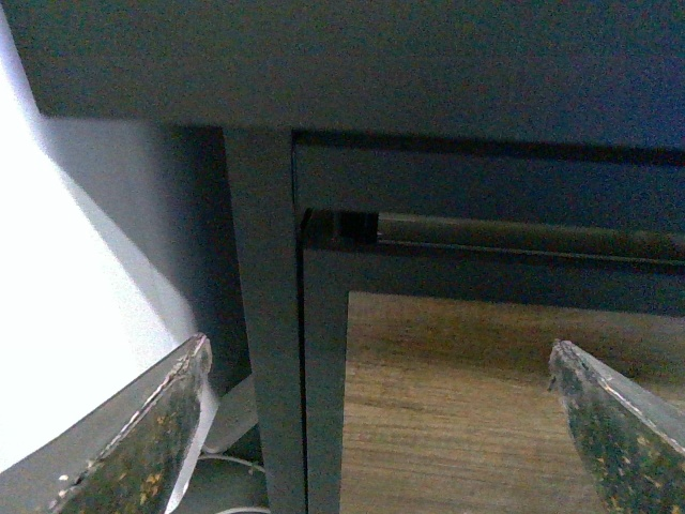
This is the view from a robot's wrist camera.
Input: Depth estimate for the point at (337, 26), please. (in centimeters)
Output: ~14.3 centimeters
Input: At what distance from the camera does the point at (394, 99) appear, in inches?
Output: ~6.1 inches
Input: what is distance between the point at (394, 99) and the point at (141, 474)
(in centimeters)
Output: ~13.6 centimeters
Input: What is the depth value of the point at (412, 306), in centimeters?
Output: ~25.2 centimeters
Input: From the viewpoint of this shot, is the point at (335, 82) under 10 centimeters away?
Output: no
